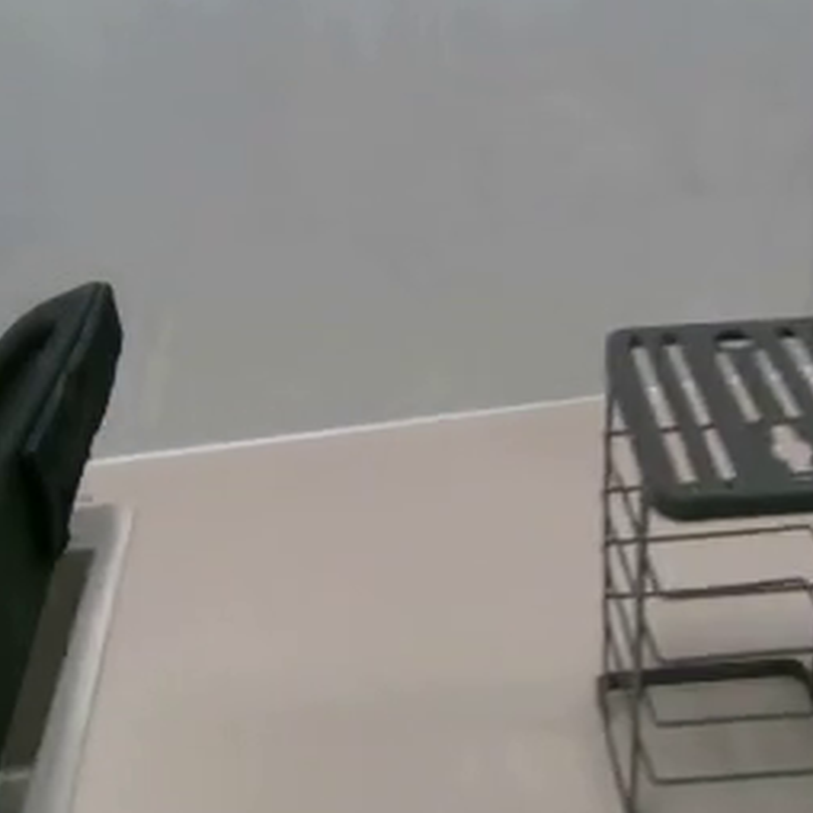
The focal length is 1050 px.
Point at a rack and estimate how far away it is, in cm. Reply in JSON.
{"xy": [776, 468], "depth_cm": 39.3}
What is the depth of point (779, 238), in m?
0.925
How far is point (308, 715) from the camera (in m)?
0.557
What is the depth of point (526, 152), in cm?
85.0
